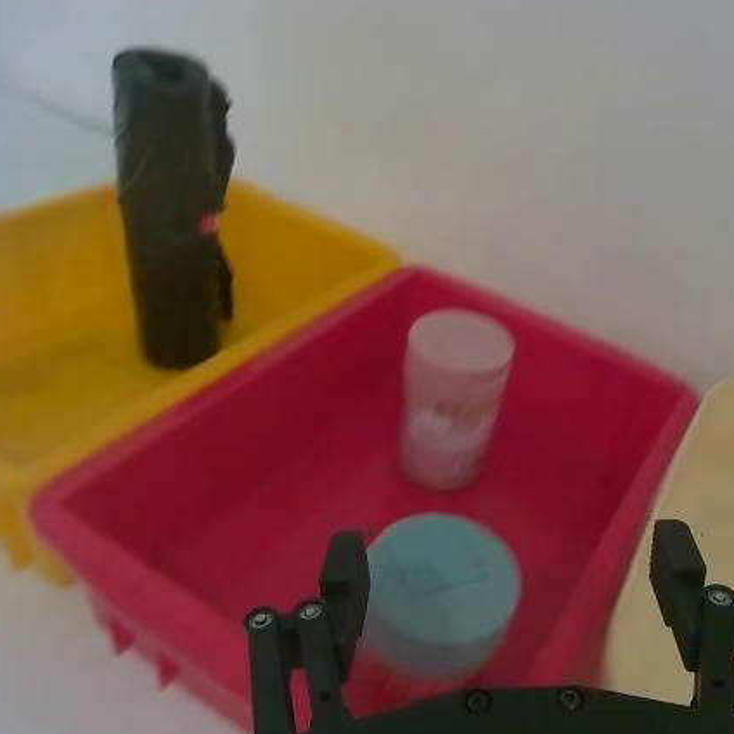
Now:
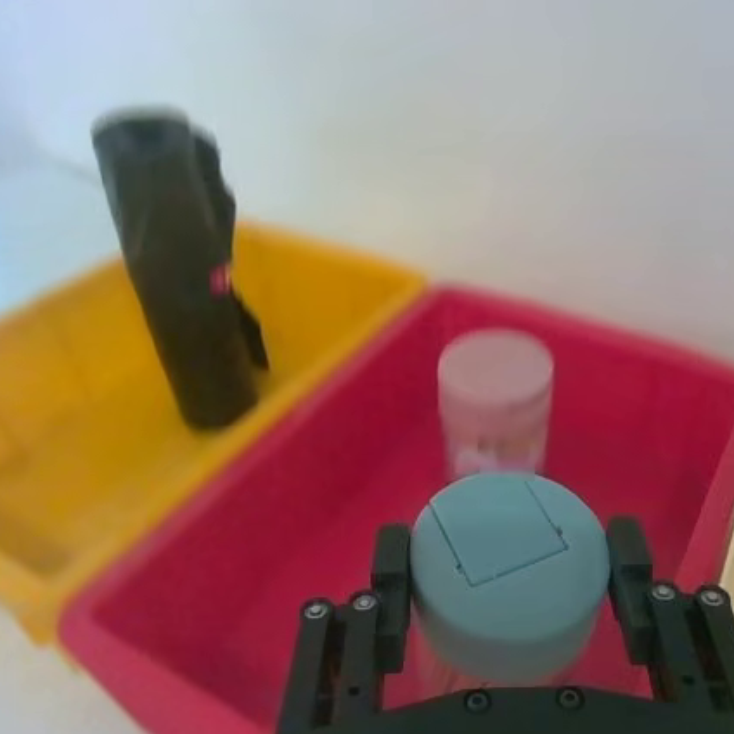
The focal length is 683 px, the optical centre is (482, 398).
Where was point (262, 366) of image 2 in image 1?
[226, 317]
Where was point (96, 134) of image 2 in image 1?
[116, 59]
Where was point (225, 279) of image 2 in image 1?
[214, 222]
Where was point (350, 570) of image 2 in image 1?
[297, 512]
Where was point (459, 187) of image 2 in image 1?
[439, 181]
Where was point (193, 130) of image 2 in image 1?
[210, 76]
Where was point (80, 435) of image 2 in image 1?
[33, 354]
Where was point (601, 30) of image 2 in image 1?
[593, 60]
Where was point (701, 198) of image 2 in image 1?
[658, 225]
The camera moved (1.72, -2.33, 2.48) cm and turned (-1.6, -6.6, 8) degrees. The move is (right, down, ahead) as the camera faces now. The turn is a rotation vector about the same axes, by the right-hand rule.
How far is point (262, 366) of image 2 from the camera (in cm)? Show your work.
Same point in image 1: (226, 317)
Lens distortion: small
Corrected for the turn = (226, 317) rotated by (1.6, 6.6, -8) degrees = (302, 331)
Shift in x = 302 − 262 = 40 px
Pixels from centre = 302 − 482 = -180 px
Depth = (focal length × move right − pixels from centre × move ahead) ÷ shift = (683 × 1.72 − (-180) × 2.48) ÷ 40 = (1174.76 − (-446.4)) ÷ 40 = 1621.16 ÷ 40 = 40.5 cm
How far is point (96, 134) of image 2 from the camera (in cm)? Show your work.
Same point in image 1: (116, 59)
Lens distortion: small
Corrected for the turn = (116, 59) rotated by (1.6, 6.6, -8) degrees = (166, 102)
Shift in x = 166 − 96 = 70 px
Pixels from centre = 166 − 482 = -316 px
Depth = (focal length × move right − pixels from centre × move ahead) ÷ shift = (683 × 1.72 − (-316) × 2.48) ÷ 70 = (1174.76 − (-783.68)) ÷ 70 = 1958.44 ÷ 70 = 28.0 cm
